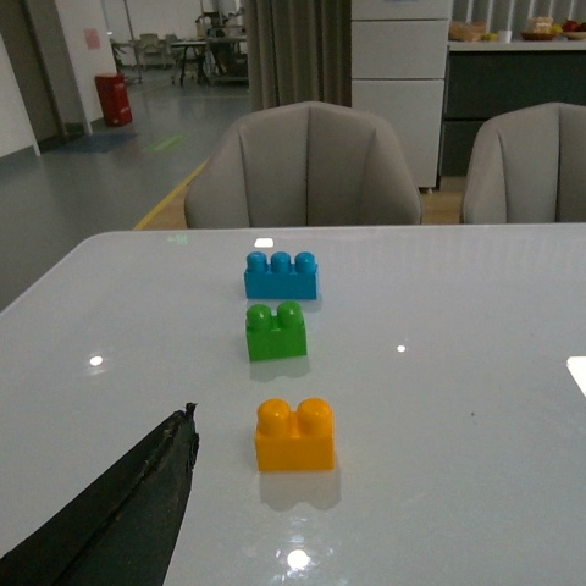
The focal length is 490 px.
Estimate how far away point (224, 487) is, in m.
0.392
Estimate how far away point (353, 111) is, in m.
1.025
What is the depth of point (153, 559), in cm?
8.1
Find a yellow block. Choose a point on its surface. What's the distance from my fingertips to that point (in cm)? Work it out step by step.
Where the fingertips would meet: at (380, 402), depth: about 10.2 cm
Yellow block: at (294, 434), depth: about 38.3 cm
Ahead = object depth - fingertip depth = 38.3 - 10.2 = 28.1 cm
Right of the fingertips: about -4.2 cm
Down from the fingertips: about 8.4 cm
Total distance = sqrt(ahead^2 + right^2 + down^2) = sqrt(28.1^2 + (-4.2)^2 + 8.4^2) = 29.6 cm
